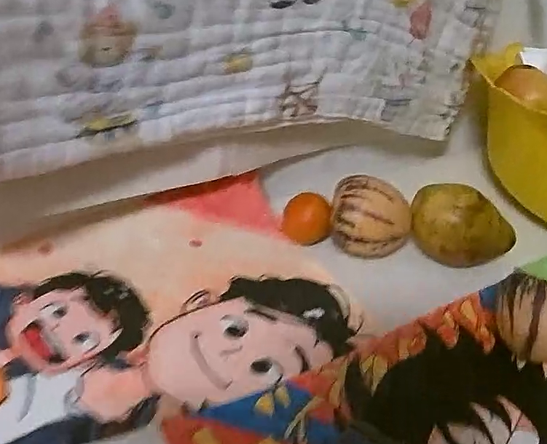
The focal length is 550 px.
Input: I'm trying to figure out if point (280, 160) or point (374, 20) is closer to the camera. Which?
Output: Point (374, 20)
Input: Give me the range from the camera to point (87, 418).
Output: Approximately 0.23m
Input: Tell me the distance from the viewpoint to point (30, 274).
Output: Approximately 0.30m
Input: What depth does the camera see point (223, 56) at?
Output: Approximately 0.30m
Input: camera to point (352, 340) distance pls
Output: Approximately 0.29m
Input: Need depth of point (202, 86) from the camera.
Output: Approximately 0.30m
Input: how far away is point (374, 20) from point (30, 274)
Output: Approximately 0.27m
